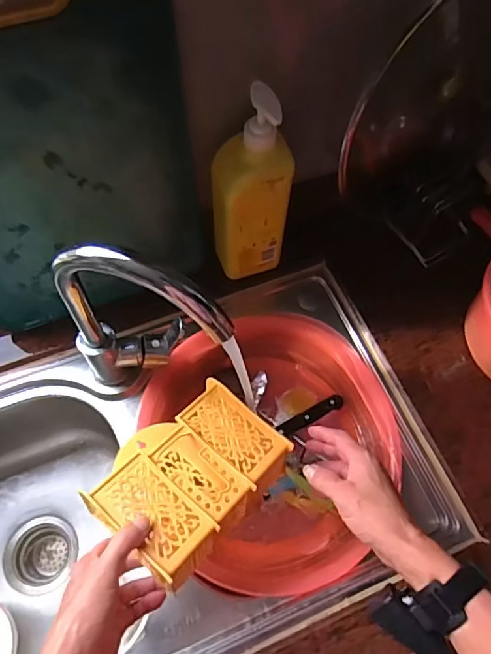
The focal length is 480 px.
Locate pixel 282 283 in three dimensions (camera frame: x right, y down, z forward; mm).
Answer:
(56, -66, 730)

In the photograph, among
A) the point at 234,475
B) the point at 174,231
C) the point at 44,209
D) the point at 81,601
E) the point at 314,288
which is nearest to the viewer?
the point at 81,601

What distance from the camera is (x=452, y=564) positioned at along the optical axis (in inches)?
15.91

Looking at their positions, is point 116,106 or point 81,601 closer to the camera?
point 81,601

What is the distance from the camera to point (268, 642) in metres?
0.52

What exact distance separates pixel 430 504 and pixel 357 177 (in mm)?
483

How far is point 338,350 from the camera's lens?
69.1cm

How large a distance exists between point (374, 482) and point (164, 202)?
15.64 inches

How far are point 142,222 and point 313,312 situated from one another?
27.8 cm

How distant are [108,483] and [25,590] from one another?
381 millimetres

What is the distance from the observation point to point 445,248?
71.1cm

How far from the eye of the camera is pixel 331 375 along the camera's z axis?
2.301 feet

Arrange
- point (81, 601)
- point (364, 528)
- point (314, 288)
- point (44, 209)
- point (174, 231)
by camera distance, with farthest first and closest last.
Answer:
1. point (314, 288)
2. point (174, 231)
3. point (44, 209)
4. point (364, 528)
5. point (81, 601)

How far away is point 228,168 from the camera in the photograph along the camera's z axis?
53.7 centimetres

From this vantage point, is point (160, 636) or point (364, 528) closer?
point (364, 528)

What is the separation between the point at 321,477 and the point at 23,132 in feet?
1.48

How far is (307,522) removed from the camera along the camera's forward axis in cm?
63.5

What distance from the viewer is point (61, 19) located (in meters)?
0.40

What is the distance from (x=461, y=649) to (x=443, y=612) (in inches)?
1.23

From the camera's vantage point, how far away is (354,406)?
68.0 cm

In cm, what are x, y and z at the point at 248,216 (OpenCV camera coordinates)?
(0.4, -13.6, 58.6)

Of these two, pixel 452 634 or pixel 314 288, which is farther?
pixel 314 288

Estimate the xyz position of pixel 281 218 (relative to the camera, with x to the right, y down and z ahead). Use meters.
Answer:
(0.046, -0.138, 0.611)
